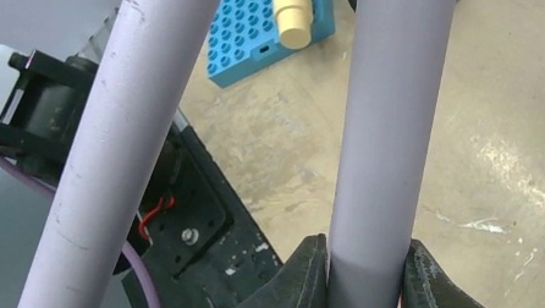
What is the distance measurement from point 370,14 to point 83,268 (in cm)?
6.8

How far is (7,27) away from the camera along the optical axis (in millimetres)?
672

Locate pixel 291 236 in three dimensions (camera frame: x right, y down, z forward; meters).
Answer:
(0.015, 0.061, 0.392)

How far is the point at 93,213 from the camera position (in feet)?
0.30

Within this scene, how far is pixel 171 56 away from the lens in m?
0.09

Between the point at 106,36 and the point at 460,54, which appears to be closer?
the point at 460,54

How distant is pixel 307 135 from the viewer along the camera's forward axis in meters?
0.42

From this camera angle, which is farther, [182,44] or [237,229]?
[237,229]

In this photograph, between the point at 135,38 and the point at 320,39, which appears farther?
the point at 320,39

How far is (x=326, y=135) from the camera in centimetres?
41.1

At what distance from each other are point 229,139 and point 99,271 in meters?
0.39

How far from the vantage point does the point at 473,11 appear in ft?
1.22

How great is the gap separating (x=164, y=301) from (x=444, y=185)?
24.3 centimetres

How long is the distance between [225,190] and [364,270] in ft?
1.12

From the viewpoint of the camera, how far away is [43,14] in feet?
2.23

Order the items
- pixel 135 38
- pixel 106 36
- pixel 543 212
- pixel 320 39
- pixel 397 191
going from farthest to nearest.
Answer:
pixel 106 36
pixel 320 39
pixel 543 212
pixel 397 191
pixel 135 38

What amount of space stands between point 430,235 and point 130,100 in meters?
0.27

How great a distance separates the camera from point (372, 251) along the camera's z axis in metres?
0.12

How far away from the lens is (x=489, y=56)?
34.6 centimetres

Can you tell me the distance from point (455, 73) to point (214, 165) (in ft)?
0.73

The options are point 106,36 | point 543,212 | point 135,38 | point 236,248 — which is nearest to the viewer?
point 135,38

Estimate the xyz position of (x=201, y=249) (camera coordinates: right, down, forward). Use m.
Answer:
(-0.055, 0.076, 0.433)

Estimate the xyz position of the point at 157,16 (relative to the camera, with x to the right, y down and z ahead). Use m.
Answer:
(-0.017, -0.020, 0.084)
